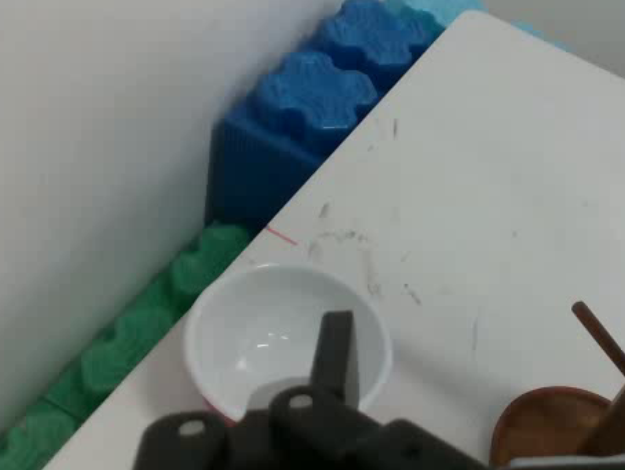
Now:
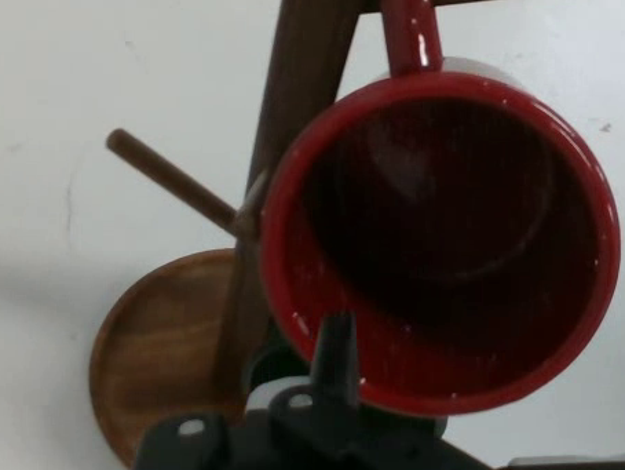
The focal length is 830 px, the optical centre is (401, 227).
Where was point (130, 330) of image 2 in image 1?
[515, 426]
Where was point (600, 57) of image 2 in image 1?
out of view
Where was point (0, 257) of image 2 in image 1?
[434, 359]
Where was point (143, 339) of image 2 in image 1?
[522, 435]
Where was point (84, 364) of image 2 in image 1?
[480, 442]
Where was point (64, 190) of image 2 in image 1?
[472, 325]
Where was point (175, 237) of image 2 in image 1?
[538, 372]
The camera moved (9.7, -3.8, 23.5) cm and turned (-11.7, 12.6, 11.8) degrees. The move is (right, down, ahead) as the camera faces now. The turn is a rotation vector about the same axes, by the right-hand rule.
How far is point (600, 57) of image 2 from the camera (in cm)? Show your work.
Same point in image 1: out of view, so can't triangulate
Depth ≈ 68.4 cm
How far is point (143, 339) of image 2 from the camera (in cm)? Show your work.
Same point in image 1: (522, 435)
Lens distortion: small
Corrected for the turn = (522, 435) rotated by (11.7, -12.6, -11.8) degrees = (360, 251)
Parallax in x = 360 - 143 = 217 px
Pixels from centre = 360 - 401 = -41 px
Depth = (focal length * move right - pixels from centre * move ahead) / parallax = (830 * 9.7 - (-41) * 23.5) / 217 = (8051 - (-963.5)) / 217 = 9014.5 / 217 = 41.5 cm
